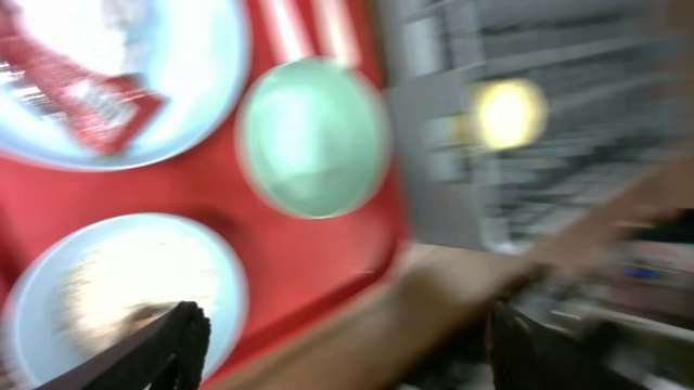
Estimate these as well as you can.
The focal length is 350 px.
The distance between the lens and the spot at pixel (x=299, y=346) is 311 millimetres.
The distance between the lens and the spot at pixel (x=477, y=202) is 317 millimetres.
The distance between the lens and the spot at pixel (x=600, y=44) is 476 millimetres.
